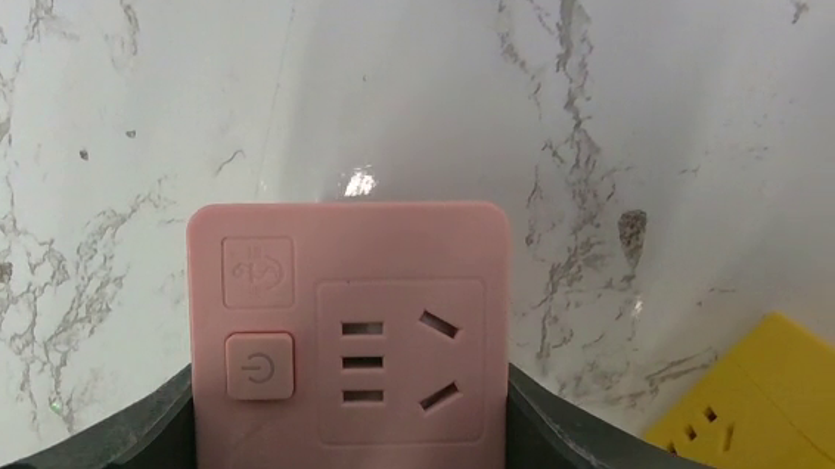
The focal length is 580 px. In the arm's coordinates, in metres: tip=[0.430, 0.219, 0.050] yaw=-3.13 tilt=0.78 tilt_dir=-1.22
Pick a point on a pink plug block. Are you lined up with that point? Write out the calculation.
Pink plug block: at (351, 320)
Spot straight below the gripper: (352, 361)
Gap right in the image ≈ 0.013 m
Gap up in the image ≈ 0.019 m
Image right, in the arm's axes = (cos(yaw), sin(yaw)) = (cos(-3.13), sin(-3.13)) = (-1.000, -0.012)
Image up, in the arm's axes = (-sin(yaw), cos(yaw)) = (0.012, -1.000)
Move = gap right × image right + gap up × image up = 0.013 × (-1.000, -0.012) + 0.019 × (0.012, -1.000) = (-0.013, -0.019) m
Target = tip + move = (0.430, 0.219) + (-0.013, -0.019) = (0.417, 0.200) m
Distance to move = √((-0.013)² + (-0.019)²) = 0.023 m
Lined up (within 0.02 m)? 0.023 ≥ 0.02, so no
